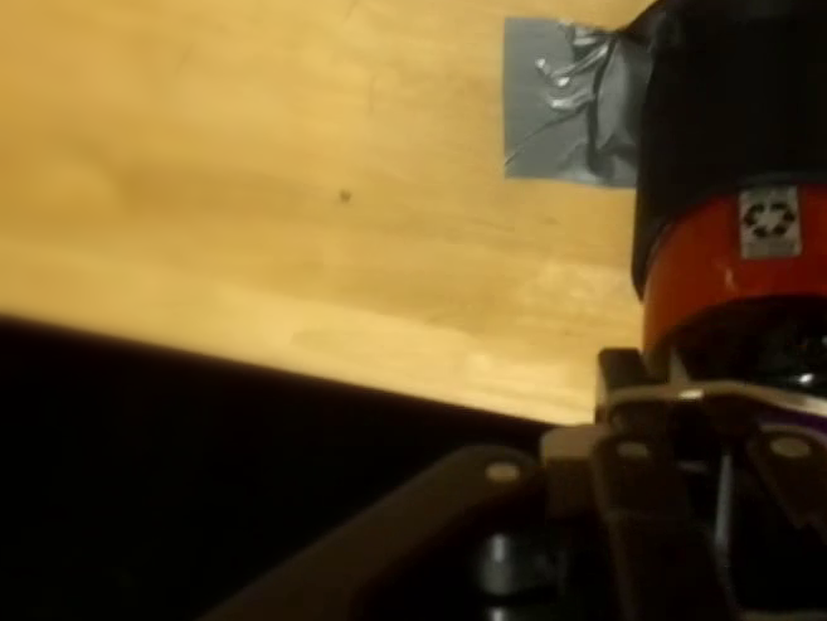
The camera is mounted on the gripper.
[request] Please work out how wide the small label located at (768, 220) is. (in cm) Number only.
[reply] 1.4
